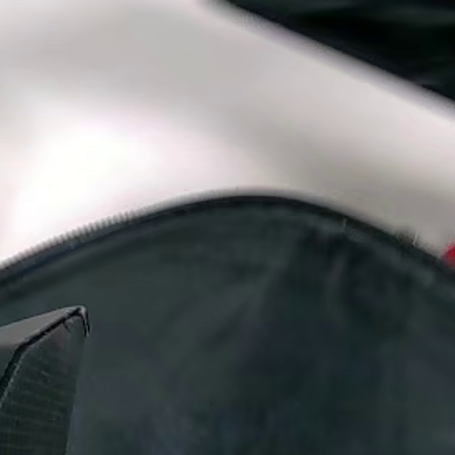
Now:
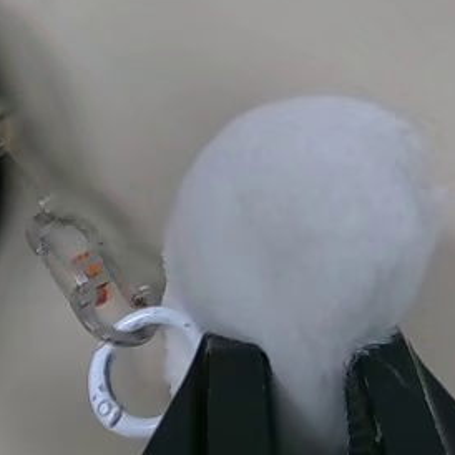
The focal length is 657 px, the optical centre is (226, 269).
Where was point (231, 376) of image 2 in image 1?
on the gripper
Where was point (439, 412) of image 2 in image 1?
on the gripper
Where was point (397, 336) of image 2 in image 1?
on the gripper
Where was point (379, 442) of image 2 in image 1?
on the gripper
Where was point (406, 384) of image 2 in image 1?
on the gripper
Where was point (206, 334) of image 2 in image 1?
on the gripper
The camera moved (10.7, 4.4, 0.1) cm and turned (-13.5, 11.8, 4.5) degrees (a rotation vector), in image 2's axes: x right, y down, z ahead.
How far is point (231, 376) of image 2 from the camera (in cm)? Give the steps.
In image 1: it moves with the camera, so can't triangulate
Depth by eye ~ 7.3 cm
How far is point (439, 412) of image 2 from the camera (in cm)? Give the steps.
In image 1: it moves with the camera, so can't triangulate
Depth by eye ~ 6.8 cm
